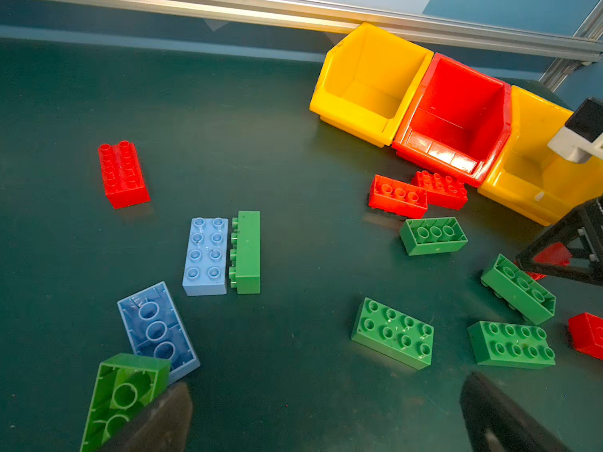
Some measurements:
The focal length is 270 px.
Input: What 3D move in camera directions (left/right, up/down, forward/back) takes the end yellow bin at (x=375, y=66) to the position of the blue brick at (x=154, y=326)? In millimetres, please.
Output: 206 mm to the left, 316 mm down, 249 mm back.
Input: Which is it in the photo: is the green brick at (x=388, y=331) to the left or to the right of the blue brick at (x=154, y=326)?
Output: Right.
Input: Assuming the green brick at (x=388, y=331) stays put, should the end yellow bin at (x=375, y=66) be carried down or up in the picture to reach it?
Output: Down.
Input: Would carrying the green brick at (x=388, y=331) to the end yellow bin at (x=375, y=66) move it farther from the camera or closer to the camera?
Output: Farther.
